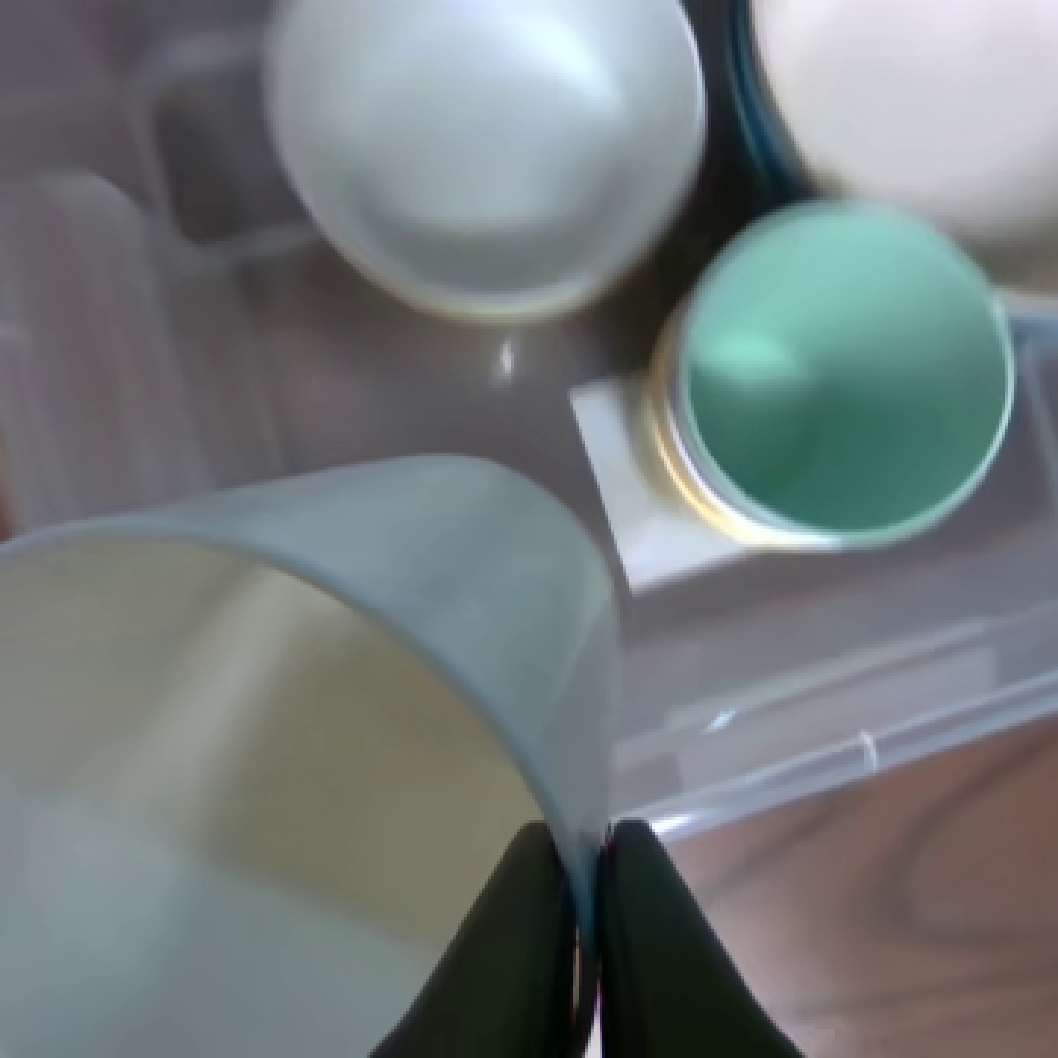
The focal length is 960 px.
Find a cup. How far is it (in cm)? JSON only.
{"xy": [836, 362], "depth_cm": 27.6}
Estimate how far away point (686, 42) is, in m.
0.262
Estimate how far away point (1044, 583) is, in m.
0.348
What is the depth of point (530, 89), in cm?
30.9
